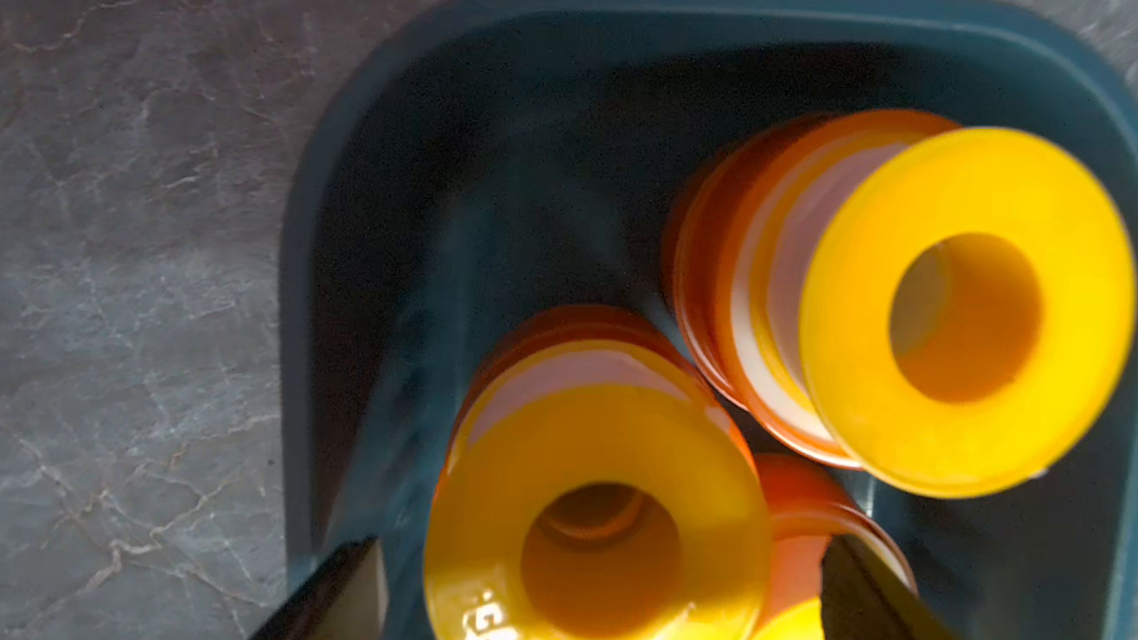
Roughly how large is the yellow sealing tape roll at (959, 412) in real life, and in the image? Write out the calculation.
Physical size ≈ 5.8 cm
Edge pixels: (859, 459), (1080, 164)
Size in the image = √((1080 − 859)² + (459 − 164)²) = 369 px
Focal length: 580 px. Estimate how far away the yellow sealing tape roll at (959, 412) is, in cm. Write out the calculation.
Distance = focal length × physical size ÷ size in the image = 580 × 5.8 ÷ 369 = 9.1 cm
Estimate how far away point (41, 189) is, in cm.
15.7
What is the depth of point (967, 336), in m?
0.107
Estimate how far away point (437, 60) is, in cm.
10.1
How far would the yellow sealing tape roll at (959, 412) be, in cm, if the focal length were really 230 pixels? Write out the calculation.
Distance = focal length × physical size ÷ size in the image = 230 × 5.8 ÷ 369 = 3.6 cm
